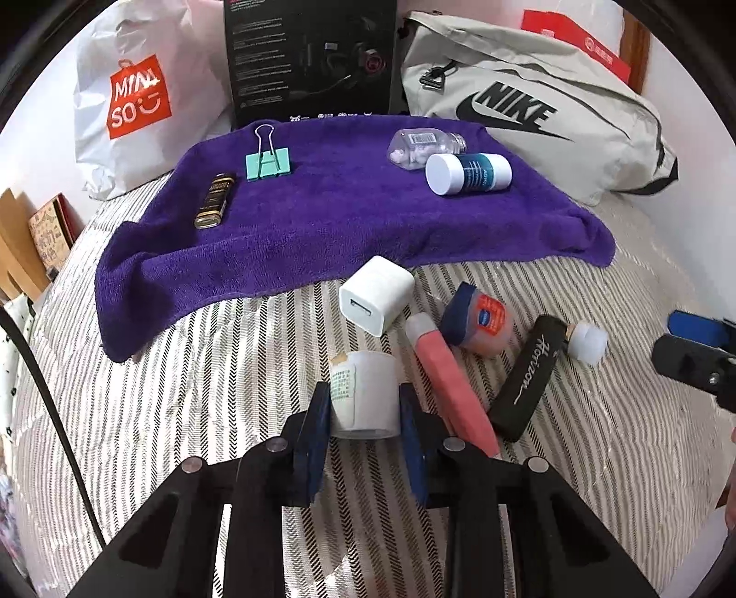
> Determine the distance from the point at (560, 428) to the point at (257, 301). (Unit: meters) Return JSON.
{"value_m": 0.181}
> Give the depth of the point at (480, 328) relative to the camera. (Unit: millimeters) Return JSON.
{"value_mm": 127}
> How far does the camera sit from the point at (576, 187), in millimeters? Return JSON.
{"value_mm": 241}
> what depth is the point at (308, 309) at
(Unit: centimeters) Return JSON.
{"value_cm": 15.2}
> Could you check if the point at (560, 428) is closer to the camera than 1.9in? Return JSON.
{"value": false}
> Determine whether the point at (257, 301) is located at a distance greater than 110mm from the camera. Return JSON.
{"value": true}
